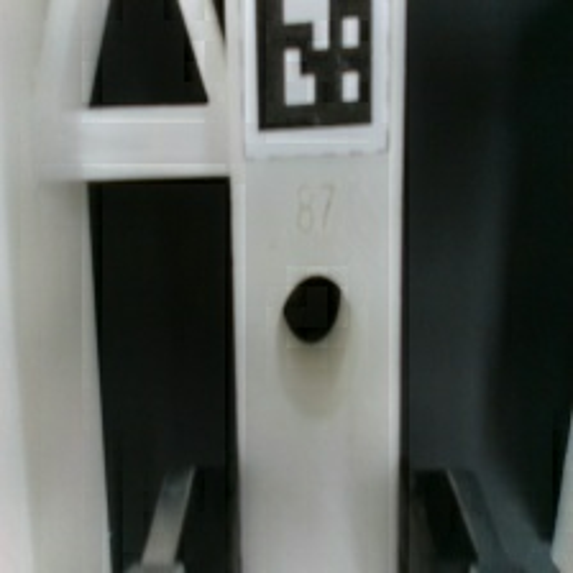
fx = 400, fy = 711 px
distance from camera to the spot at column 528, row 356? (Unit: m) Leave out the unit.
0.103
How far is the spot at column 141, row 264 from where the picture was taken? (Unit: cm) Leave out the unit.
10.2
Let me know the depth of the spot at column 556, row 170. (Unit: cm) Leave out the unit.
9.9
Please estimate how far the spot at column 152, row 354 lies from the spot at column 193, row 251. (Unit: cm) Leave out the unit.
1.9
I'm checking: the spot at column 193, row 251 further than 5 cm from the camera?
Yes
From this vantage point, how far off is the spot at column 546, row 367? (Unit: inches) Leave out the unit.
4.1
